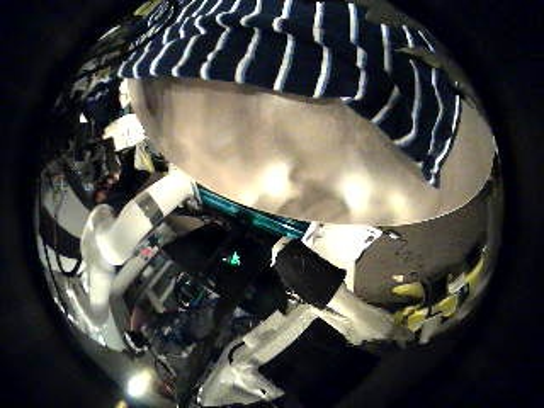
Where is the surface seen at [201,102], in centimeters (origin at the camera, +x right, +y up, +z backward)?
(-8.5, 12.7, -12.8)

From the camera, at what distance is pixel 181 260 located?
277 millimetres

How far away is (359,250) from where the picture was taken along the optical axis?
0.751ft

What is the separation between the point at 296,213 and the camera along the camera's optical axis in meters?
0.17

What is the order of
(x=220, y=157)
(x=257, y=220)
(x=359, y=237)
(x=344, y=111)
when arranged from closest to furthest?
1. (x=344, y=111)
2. (x=220, y=157)
3. (x=359, y=237)
4. (x=257, y=220)

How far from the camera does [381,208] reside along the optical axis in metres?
0.12

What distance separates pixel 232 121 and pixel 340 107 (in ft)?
0.38

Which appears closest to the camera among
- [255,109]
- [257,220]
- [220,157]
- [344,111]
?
[344,111]

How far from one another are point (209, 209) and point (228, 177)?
0.882 feet

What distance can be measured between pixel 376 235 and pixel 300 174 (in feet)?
0.67

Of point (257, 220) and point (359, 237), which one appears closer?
point (359, 237)

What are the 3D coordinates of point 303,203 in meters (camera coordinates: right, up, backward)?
(0.046, -0.003, -0.160)

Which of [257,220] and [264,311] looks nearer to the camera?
[264,311]

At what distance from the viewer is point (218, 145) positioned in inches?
6.32

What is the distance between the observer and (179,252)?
0.984 ft

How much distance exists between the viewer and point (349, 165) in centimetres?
10.9

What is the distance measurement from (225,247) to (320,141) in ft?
0.94

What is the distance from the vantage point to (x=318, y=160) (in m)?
0.12

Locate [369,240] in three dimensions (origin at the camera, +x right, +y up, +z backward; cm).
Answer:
(20.3, -7.9, -20.6)

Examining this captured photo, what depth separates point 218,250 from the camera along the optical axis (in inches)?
10.63

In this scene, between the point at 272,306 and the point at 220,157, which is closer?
the point at 220,157

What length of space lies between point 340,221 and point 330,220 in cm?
1.4

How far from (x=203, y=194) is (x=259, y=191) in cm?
27.5
